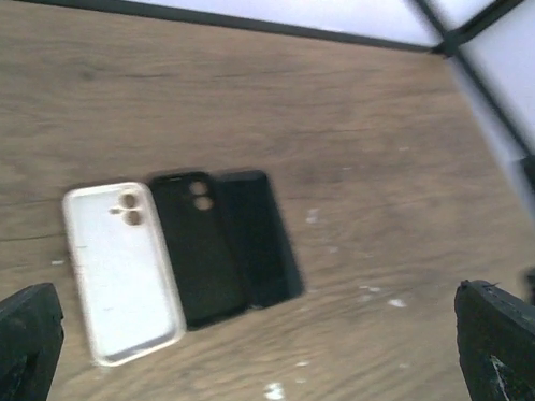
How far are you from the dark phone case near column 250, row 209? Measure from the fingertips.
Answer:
approximately 37.1cm
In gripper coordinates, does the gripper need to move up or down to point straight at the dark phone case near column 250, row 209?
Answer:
down
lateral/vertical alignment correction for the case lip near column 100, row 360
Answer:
12.4cm to the left, 21.9cm down
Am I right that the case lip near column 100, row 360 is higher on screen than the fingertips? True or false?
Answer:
false
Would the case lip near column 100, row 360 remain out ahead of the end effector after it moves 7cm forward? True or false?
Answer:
true
